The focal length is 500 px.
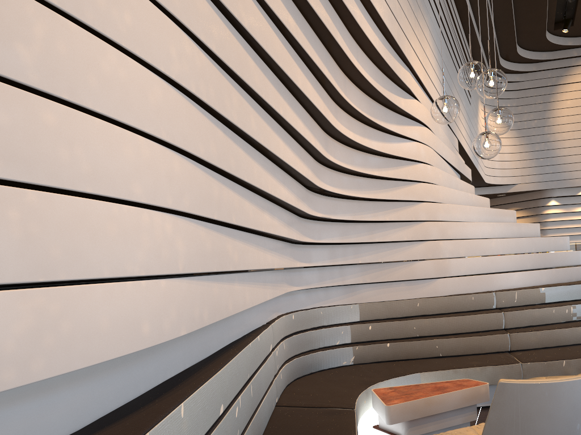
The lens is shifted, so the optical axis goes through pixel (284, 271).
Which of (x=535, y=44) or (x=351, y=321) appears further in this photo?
(x=535, y=44)

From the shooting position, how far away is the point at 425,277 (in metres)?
4.66

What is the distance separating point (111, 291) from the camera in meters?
1.11

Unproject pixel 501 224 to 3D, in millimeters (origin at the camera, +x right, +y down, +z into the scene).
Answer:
(2372, -521, 5478)

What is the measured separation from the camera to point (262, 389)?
2721mm

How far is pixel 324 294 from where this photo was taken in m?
4.35

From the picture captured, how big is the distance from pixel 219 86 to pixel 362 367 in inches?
120

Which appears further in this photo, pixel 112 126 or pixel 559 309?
pixel 559 309

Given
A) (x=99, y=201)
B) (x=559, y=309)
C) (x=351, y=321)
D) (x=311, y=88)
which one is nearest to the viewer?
(x=99, y=201)

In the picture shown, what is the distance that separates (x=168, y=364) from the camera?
170cm

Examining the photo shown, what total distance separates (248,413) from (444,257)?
10.2ft

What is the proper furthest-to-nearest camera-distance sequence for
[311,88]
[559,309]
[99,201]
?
[559,309] → [311,88] → [99,201]

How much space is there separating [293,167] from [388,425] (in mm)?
1833

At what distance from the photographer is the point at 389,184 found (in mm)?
4362

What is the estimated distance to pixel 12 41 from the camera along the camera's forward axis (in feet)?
2.91

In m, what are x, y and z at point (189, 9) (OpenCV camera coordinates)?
(-0.28, -0.78, 1.48)

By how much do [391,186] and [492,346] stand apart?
67.2 inches

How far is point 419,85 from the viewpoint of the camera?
4.56 meters

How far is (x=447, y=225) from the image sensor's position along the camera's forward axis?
4833 millimetres

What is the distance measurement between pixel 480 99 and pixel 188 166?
1101 cm

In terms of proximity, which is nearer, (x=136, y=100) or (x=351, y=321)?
(x=136, y=100)

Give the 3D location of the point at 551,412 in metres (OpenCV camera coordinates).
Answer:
(1.05, 0.56, 1.97)

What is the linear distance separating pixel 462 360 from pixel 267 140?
2957 mm
